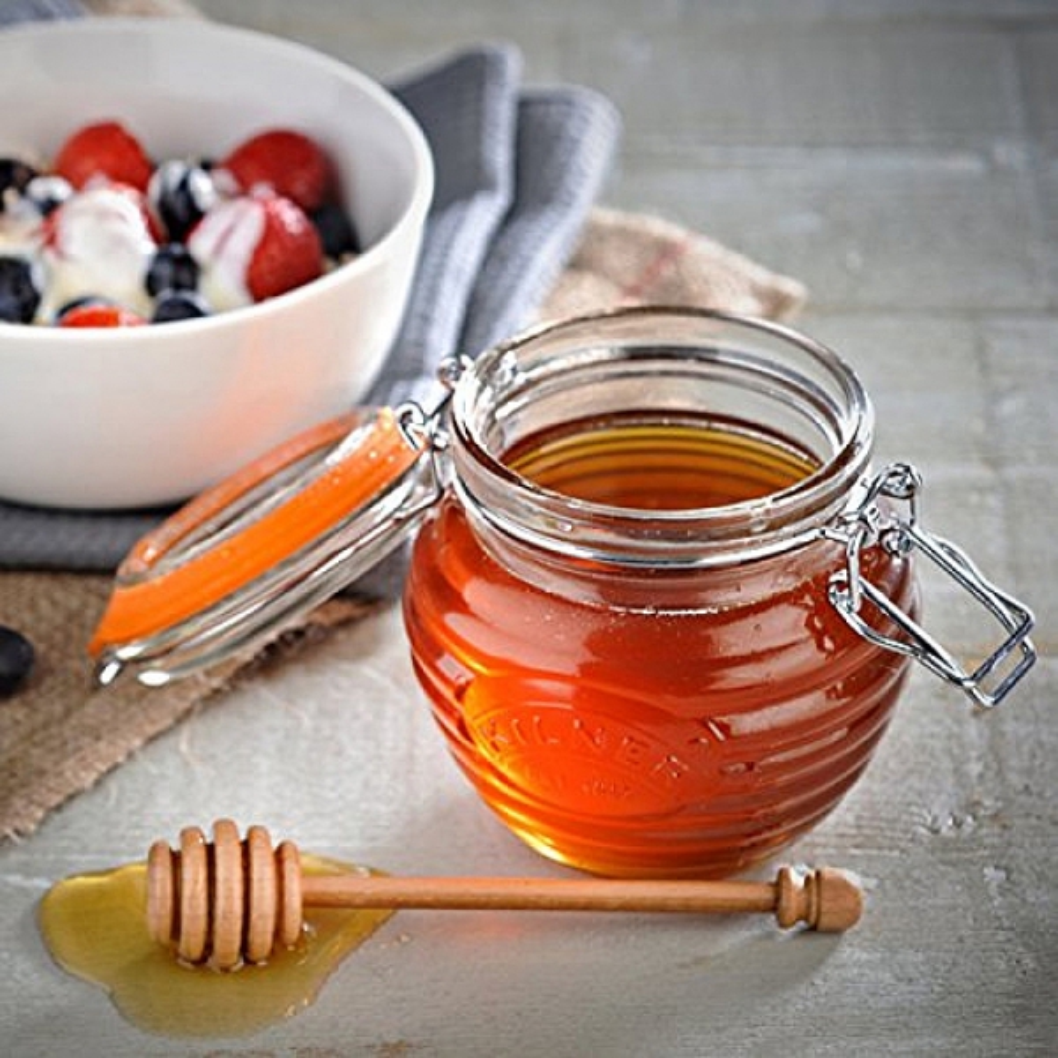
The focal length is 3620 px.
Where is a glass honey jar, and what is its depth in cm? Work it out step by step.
Pixel: (607, 582)
Edges: (156, 533), (1030, 625)
Apparent size = √((1030 - 156)² + (625 - 533)²) = 879 px
Physical size ≈ 17.6 cm
Depth = focal length · physical size / apparent size = 3620 · 17.6 / 879 = 72.5 cm
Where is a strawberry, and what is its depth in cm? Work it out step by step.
Pixel: (258, 245)
Edges: (189, 238), (321, 251)
Apparent size = √((321 - 189)² + (251 - 238)²) = 133 px
Physical size ≈ 3.2 cm
Depth = focal length · physical size / apparent size = 3620 · 3.2 / 133 = 87.1 cm
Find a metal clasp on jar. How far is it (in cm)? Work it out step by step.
Pixel: (949, 563)
Edges: (852, 508), (1009, 692)
Apparent size = √((1009 - 852)² + (692 - 508)²) = 242 px
Physical size ≈ 4.7 cm
Depth = focal length · physical size / apparent size = 3620 · 4.7 / 242 = 70.3 cm
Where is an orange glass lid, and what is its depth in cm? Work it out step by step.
Pixel: (265, 543)
Edges: (96, 663), (427, 434)
Apparent size = √((427 - 96)² + (663 - 434)²) = 402 px
Physical size ≈ 8.3 cm
Depth = focal length · physical size / apparent size = 3620 · 8.3 / 402 = 74.7 cm
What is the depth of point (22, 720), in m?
0.799
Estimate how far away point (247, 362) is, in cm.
83.4
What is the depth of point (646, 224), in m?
0.977
